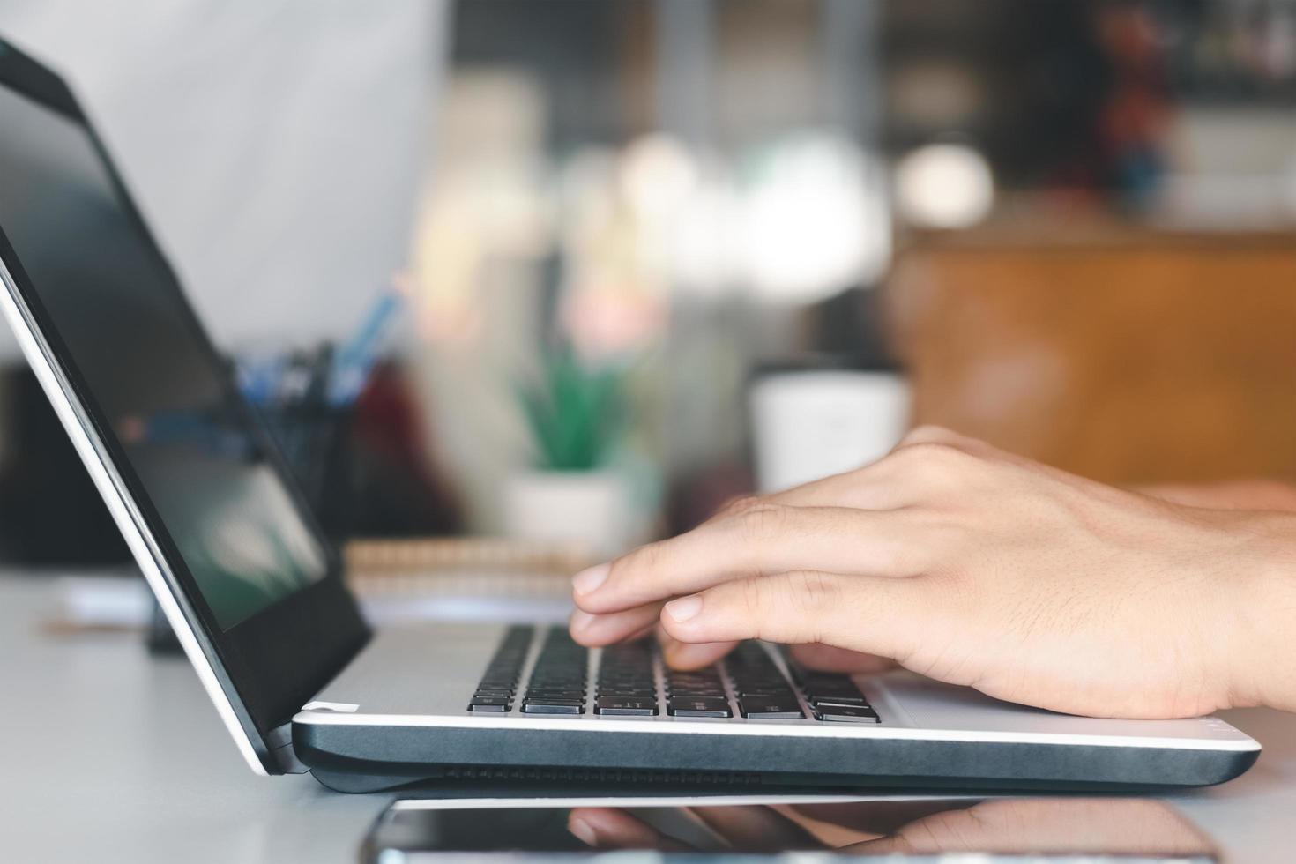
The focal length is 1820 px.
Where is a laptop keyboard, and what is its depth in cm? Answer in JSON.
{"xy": [659, 684], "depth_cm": 55.2}
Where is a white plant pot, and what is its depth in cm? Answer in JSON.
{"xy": [569, 510], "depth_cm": 96.4}
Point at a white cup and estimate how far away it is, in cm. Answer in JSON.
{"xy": [823, 422], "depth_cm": 87.0}
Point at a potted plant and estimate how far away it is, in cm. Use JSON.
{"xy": [572, 456], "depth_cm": 98.7}
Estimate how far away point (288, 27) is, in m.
0.962
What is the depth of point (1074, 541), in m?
0.564
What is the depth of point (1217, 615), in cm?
54.2
